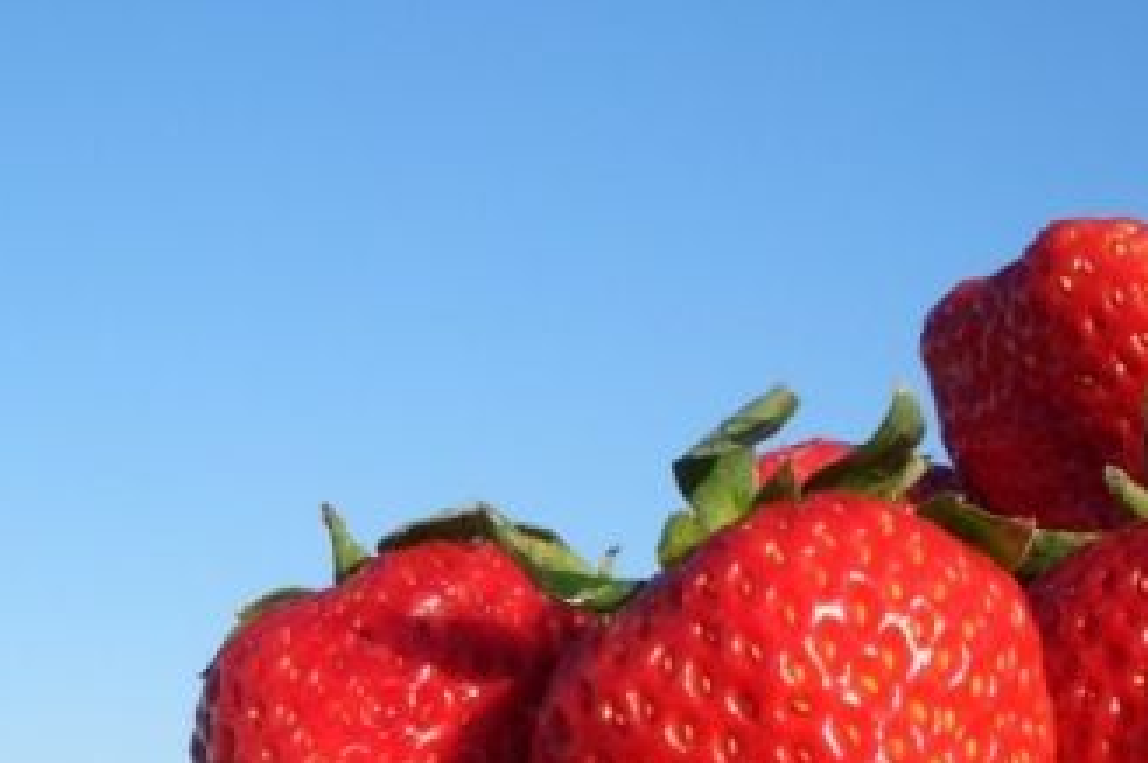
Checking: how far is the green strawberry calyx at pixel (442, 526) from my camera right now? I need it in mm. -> 410
